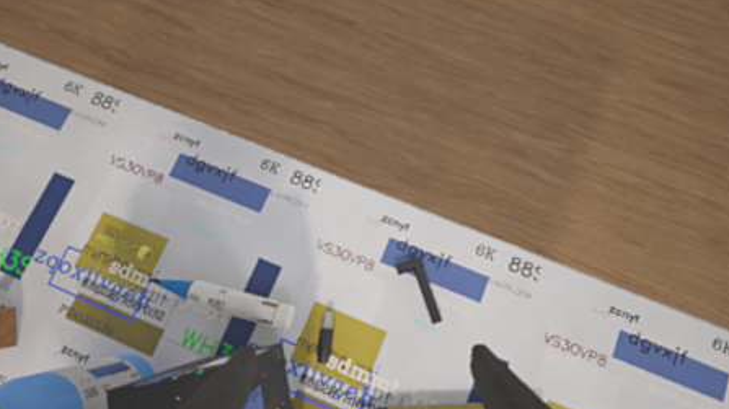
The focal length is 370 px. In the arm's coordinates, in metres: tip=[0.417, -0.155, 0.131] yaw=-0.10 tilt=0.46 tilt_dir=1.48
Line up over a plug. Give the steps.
Plug: pixel (325, 339)
Going straight down, the gripper lands at: (364, 333)
Offset right in the image ≈ -0.025 m
Offset up in the image ≈ -0.003 m
Image right, in the arm's axes = (cos(yaw), sin(yaw)) = (cos(-0.10), sin(-0.10)) = (0.995, -0.100)
Image up, in the arm's axes = (-sin(yaw), cos(yaw)) = (0.100, 0.995)
Move = offset right · image right + offset up · image up = -0.025 · (0.995, -0.100) + (-0.003) · (0.100, 0.995) = (-0.025, 0.000) m
Target = tip + move = (0.417, -0.155) + (-0.025, 0.000) = (0.392, -0.155) m
Distance to move = √((-0.025)² + 0.000²) = 0.025 m
Lined up already (within 0.02 m)? 0.025 ≥ 0.02, so no
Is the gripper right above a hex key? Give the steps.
Hex key: pixel (423, 285)
Going straight down, the gripper lands at: (364, 333)
Offset right in the image ≈ 0.040 m
Offset up in the image ≈ 0.031 m
Image right, in the arm's axes = (cos(yaw), sin(yaw)) = (cos(-0.10), sin(-0.10)) = (0.995, -0.100)
Image up, in the arm's axes = (-sin(yaw), cos(yaw)) = (0.100, 0.995)
Move = offset right · image right + offset up · image up = 0.040 · (0.995, -0.100) + 0.031 · (0.100, 0.995) = (0.043, 0.027) m
Target = tip + move = (0.417, -0.155) + (0.043, 0.027) = (0.460, -0.128) m
Distance to move = √(0.043² + 0.027²) = 0.051 m
Lined up (within 0.02 m)? 0.051 ≥ 0.02, so no
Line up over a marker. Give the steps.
Marker: pixel (230, 302)
Going straight down, the gripper lands at: (364, 333)
Offset right in the image ≈ -0.086 m
Offset up in the image ≈ 0.022 m
Image right, in the arm's axes = (cos(yaw), sin(yaw)) = (cos(-0.10), sin(-0.10)) = (0.995, -0.100)
Image up, in the arm's axes = (-sin(yaw), cos(yaw)) = (0.100, 0.995)
Move = offset right · image right + offset up · image up = -0.086 · (0.995, -0.100) + 0.022 · (0.100, 0.995) = (-0.083, 0.030) m
Target = tip + move = (0.417, -0.155) + (-0.083, 0.030) = (0.334, -0.125) m
Distance to move = √((-0.083)² + 0.030²) = 0.088 m
Lined up already (within 0.02 m)? 0.088 ≥ 0.02, so no
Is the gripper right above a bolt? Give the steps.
Bolt: pixel (136, 250)
Going straight down, the gripper lands at: (364, 333)
Offset right in the image ≈ -0.156 m
Offset up in the image ≈ 0.058 m
Image right, in the arm's axes = (cos(yaw), sin(yaw)) = (cos(-0.10), sin(-0.10)) = (0.995, -0.100)
Image up, in the arm's axes = (-sin(yaw), cos(yaw)) = (0.100, 0.995)
Move = offset right · image right + offset up · image up = -0.156 · (0.995, -0.100) + 0.058 · (0.100, 0.995) = (-0.149, 0.073) m
Target = tip + move = (0.417, -0.155) + (-0.149, 0.073) = (0.268, -0.082) m
Distance to move = √((-0.149)² + 0.073²) = 0.166 m
Lined up (within 0.02 m)? 0.166 ≥ 0.02, so no
